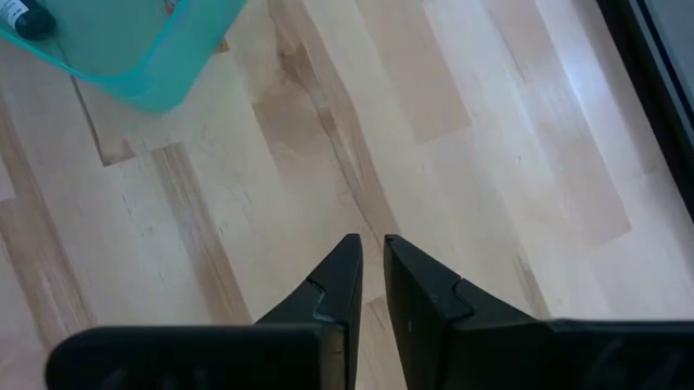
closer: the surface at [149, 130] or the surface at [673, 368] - The surface at [673, 368]
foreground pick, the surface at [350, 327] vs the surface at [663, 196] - The surface at [350, 327]
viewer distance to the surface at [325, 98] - 8.7 inches
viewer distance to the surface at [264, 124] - 8.4 inches
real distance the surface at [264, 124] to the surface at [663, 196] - 11.5 inches
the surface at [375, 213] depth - 8.6 inches
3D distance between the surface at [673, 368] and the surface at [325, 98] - 8.1 inches
